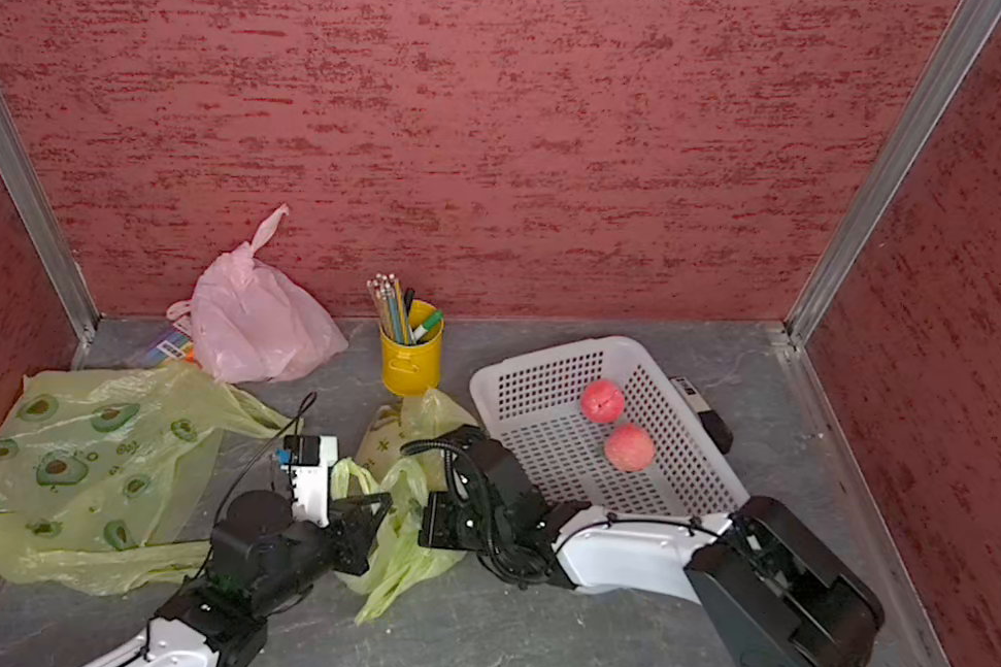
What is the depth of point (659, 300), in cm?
122.7
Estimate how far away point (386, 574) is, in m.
0.864
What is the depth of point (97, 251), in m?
1.164
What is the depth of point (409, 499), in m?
0.894
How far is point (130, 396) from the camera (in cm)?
105.2
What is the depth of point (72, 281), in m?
1.176
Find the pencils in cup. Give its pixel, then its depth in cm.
(408, 320), 110.1 cm
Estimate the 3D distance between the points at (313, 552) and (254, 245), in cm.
53.3
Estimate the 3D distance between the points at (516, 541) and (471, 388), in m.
0.308
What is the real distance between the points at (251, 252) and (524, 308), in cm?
45.1
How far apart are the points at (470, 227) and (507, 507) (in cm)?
51.4
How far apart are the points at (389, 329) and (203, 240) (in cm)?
33.0
